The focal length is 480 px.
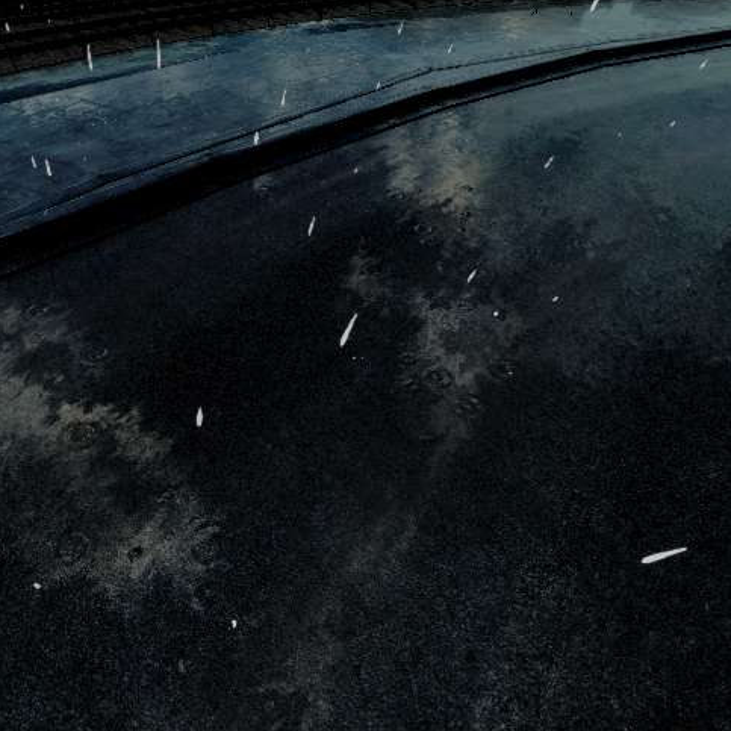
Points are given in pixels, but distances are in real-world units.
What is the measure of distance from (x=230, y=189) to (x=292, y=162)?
1263mm

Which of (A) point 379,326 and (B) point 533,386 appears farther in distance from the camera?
(A) point 379,326

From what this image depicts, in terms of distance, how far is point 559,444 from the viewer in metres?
3.78

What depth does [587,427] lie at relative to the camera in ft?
12.8

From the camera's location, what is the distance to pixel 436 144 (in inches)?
334

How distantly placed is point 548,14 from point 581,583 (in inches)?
746

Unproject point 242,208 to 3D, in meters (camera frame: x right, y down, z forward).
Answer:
(-1.71, -2.17, 6.67)

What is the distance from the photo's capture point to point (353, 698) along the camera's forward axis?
2490 mm

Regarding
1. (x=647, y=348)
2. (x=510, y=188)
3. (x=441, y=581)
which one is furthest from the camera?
(x=510, y=188)

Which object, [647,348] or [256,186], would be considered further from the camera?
[256,186]

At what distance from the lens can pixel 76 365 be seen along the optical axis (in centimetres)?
430

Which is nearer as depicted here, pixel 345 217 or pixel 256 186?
pixel 345 217

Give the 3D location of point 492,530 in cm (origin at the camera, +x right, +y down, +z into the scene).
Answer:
(83, 109, 323)

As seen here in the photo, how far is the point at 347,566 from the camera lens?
9.87ft

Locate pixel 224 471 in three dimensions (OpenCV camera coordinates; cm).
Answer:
(-105, 79, 350)

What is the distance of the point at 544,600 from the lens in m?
2.91

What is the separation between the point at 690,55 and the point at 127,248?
48.8ft

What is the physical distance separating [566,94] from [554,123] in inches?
78.3

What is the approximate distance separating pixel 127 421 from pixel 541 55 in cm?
1300

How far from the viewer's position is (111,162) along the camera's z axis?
7157 mm

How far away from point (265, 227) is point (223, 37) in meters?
12.5

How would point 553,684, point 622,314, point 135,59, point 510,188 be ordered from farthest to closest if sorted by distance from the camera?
point 135,59 > point 510,188 > point 622,314 > point 553,684

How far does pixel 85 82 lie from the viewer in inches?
442
